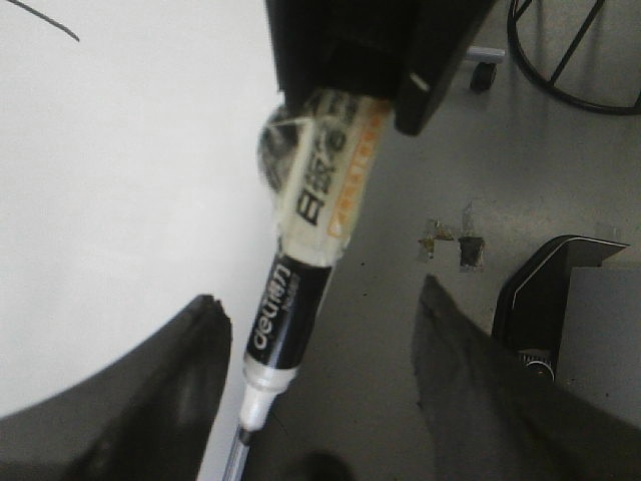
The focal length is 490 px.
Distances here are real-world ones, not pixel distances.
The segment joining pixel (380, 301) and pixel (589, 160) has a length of 0.499 m.
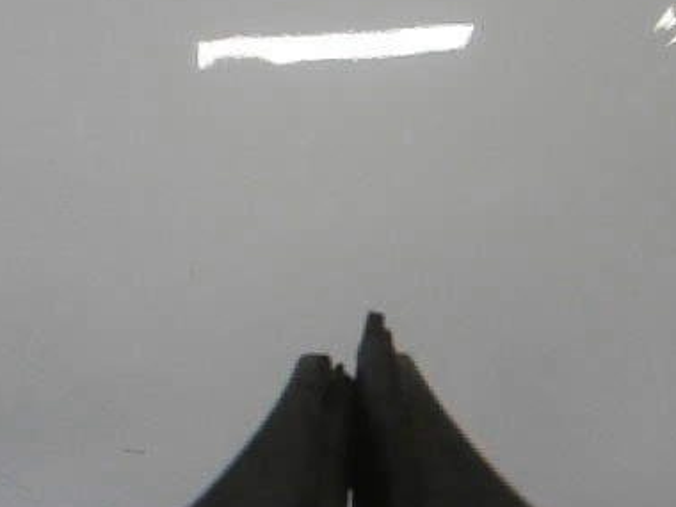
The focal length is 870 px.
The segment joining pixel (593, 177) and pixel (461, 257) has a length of 0.067 m.
